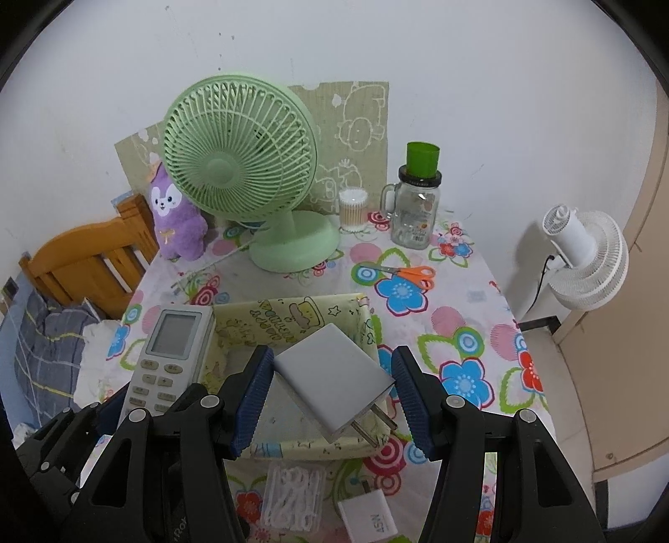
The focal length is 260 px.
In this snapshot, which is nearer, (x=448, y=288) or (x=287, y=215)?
(x=448, y=288)

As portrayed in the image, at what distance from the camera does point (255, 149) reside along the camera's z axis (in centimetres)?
23.8

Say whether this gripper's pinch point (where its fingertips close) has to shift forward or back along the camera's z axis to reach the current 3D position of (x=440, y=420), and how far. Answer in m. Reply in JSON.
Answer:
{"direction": "back", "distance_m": 0.062}

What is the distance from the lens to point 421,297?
37.7 centimetres

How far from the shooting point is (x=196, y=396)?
0.119 m

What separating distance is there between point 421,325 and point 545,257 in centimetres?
71.8

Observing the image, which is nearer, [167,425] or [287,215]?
[167,425]

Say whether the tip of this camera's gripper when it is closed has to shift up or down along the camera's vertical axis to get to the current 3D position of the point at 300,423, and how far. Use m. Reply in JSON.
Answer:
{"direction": "down", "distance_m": 0.119}

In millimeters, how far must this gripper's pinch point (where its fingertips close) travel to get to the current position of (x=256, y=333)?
188

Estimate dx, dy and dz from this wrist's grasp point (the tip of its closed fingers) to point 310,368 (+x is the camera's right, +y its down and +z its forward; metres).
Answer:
(-0.011, 0.001, -0.017)

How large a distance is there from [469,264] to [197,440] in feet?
1.536

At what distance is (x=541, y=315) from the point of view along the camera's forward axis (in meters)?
0.992

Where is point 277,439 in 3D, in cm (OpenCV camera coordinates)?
(-6.2, 17.2, 24.9)

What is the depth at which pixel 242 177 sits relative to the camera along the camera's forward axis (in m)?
0.263

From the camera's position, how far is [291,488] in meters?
0.201

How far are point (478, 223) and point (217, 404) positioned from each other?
69.1 centimetres

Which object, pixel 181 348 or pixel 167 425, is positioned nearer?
pixel 167 425

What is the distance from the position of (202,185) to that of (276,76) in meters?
0.257

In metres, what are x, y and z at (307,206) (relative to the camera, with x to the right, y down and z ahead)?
(-0.055, -0.174, 0.544)

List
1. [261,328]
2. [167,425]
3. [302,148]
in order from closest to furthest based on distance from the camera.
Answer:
[167,425] → [302,148] → [261,328]

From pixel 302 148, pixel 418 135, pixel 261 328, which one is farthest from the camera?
pixel 418 135

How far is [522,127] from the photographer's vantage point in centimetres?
37.7

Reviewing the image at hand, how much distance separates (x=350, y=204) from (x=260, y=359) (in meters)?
0.399

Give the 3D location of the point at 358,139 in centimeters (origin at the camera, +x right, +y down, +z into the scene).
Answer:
(4.9, -28.2, 43.7)

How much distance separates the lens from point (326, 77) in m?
0.342

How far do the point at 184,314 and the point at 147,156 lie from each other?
491mm

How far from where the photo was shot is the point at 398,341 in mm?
330
